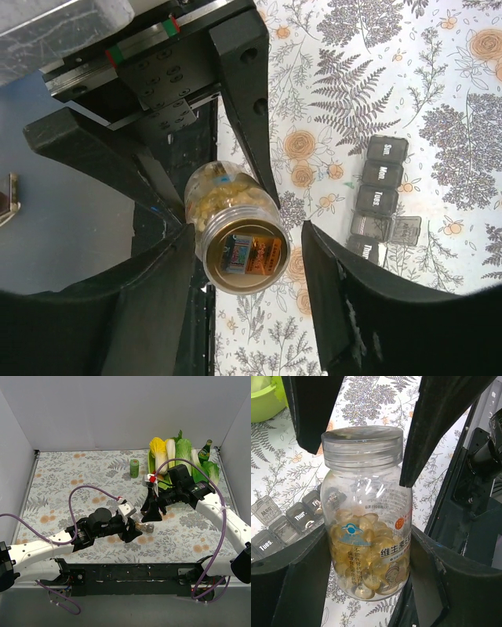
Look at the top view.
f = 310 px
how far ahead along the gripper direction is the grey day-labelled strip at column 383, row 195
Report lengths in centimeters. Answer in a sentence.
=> The forward distance from the fingertips along the gripper's axis to the grey day-labelled strip at column 383, row 195 is 12.2 cm.
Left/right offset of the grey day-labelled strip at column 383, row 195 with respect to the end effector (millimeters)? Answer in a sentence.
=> To line the gripper up with the grey day-labelled strip at column 383, row 195, it needs to move 138 mm to the right.
